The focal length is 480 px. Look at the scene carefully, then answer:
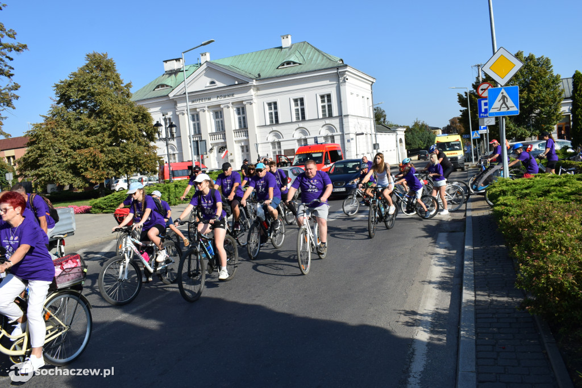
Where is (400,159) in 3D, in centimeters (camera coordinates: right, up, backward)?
(1659, 527, -7169)

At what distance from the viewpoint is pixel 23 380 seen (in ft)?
14.4

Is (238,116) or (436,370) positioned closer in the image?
(436,370)

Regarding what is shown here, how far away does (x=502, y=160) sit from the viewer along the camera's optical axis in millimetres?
14312

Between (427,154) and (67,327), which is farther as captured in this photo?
(427,154)

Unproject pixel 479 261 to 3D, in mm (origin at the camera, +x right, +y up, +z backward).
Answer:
(2927, -1043, -7359)

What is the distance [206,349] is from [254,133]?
160ft

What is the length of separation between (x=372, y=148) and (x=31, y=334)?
5485cm

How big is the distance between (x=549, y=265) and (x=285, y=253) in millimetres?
5667

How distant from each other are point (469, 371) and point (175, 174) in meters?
39.3

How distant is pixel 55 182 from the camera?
32.6m

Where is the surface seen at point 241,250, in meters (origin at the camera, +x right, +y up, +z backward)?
(-1.05, -1.19, -10.04)

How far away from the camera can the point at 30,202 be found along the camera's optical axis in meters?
7.38

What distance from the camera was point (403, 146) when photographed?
77.4 meters

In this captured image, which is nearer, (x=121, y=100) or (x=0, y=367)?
(x=0, y=367)

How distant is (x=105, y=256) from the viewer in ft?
36.7

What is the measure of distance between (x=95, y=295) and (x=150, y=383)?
3603 mm

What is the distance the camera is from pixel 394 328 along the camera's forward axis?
16.9 feet

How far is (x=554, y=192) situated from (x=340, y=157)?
21323 mm

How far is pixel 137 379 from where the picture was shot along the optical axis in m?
4.30

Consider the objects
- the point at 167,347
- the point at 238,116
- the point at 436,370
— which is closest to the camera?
the point at 436,370

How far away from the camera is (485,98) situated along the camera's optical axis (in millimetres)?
12172

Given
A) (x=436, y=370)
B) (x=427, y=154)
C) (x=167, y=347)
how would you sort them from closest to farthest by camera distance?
1. (x=436, y=370)
2. (x=167, y=347)
3. (x=427, y=154)
